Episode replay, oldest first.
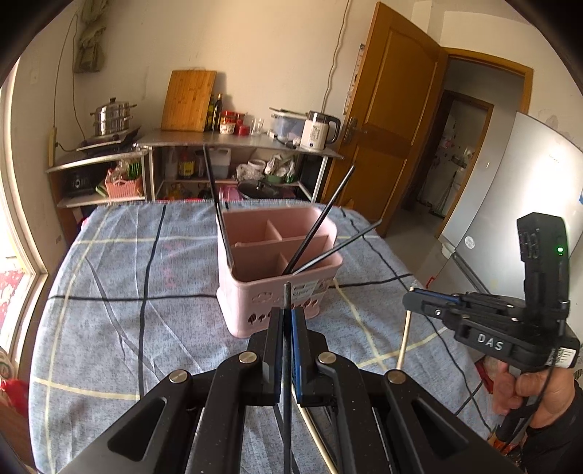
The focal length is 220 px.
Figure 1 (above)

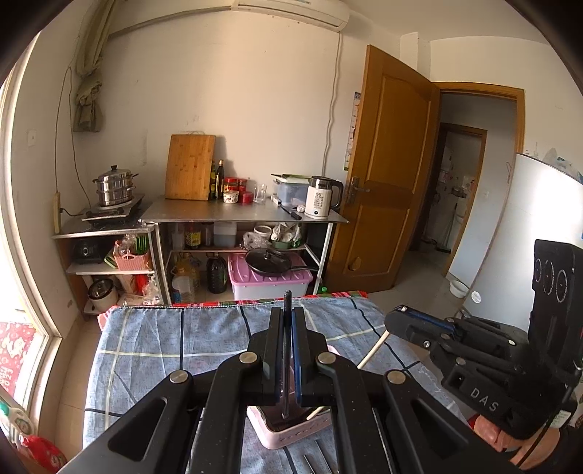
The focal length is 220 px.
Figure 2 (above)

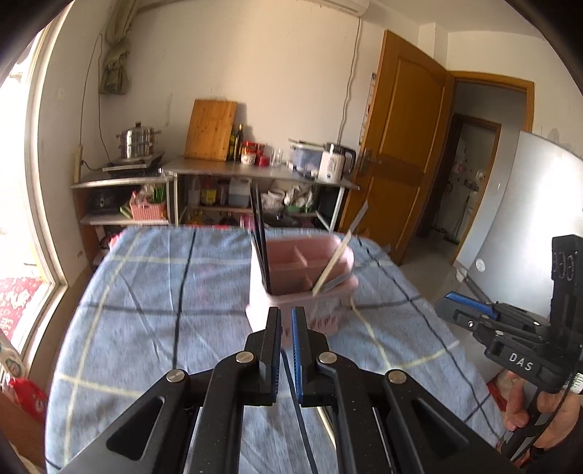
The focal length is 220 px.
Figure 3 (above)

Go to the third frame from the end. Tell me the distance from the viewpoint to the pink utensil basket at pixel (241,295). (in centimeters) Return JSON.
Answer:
{"answer_cm": 23.7}
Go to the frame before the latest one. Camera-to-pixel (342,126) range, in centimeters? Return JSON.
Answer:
{"answer_cm": 149.8}
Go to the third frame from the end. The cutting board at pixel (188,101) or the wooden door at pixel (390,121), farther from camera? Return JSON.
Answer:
{"answer": "wooden door"}
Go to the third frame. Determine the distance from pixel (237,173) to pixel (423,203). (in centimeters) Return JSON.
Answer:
{"answer_cm": 155.3}
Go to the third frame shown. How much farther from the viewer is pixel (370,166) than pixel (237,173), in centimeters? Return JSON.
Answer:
{"answer_cm": 22.8}
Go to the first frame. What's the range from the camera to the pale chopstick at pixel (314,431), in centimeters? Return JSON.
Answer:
{"answer_cm": 20.2}
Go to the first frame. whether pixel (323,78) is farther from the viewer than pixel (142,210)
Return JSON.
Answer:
{"answer": true}
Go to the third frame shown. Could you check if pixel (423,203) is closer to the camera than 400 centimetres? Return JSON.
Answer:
{"answer": true}
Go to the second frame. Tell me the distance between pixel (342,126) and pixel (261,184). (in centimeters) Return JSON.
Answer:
{"answer_cm": 79.7}
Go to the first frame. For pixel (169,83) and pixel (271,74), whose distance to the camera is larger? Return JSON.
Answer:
{"answer": "pixel (271,74)"}
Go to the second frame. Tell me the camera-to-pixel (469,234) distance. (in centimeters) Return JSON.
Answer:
{"answer_cm": 208.1}
